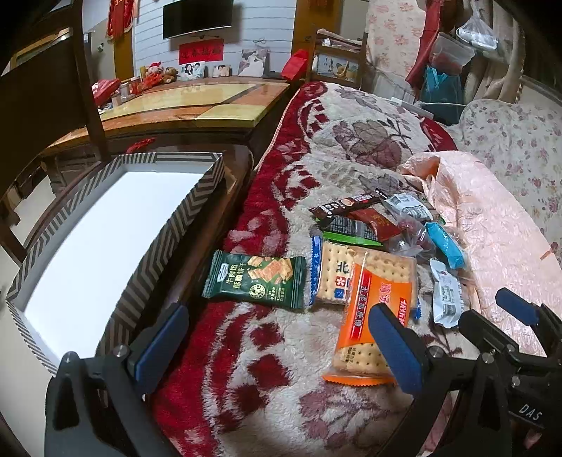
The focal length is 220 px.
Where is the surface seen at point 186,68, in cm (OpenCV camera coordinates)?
(-87.2, -165.5, 141.7)

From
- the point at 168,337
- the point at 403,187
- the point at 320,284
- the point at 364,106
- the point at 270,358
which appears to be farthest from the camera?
the point at 364,106

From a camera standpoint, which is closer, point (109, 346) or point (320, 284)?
point (109, 346)

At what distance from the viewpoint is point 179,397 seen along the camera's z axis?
0.128 m

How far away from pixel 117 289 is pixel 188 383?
0.115 metres

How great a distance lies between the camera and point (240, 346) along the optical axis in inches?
6.55

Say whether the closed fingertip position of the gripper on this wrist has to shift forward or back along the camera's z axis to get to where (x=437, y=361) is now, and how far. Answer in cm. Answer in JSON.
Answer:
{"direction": "back", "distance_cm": 7.5}

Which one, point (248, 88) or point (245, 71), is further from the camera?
point (245, 71)

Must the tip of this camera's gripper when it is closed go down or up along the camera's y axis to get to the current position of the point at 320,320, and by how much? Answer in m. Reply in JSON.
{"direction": "down", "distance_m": 0.035}

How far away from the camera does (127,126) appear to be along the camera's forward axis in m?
0.487

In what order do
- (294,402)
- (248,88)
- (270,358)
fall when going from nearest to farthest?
1. (294,402)
2. (270,358)
3. (248,88)

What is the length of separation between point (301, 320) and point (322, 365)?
45mm

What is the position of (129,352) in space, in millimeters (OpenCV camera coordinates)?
(-59, 43, 62)

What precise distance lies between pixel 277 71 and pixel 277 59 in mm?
122

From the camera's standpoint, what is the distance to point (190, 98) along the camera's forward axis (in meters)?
0.667

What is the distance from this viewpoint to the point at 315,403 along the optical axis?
13.3 cm

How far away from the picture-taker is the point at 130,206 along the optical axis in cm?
25.2

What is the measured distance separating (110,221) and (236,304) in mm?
214

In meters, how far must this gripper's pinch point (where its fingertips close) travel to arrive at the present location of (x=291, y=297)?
0.061

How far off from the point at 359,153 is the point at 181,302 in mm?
452

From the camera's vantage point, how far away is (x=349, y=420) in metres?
0.122

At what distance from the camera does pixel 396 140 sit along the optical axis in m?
0.410

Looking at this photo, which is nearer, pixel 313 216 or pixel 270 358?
pixel 270 358

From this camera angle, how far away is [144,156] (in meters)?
0.286

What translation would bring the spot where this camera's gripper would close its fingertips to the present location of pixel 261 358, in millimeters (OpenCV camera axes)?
(-14, 61, 29)

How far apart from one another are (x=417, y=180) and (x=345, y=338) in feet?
1.342

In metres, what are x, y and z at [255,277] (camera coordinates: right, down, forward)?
(-0.021, 0.033, 0.200)
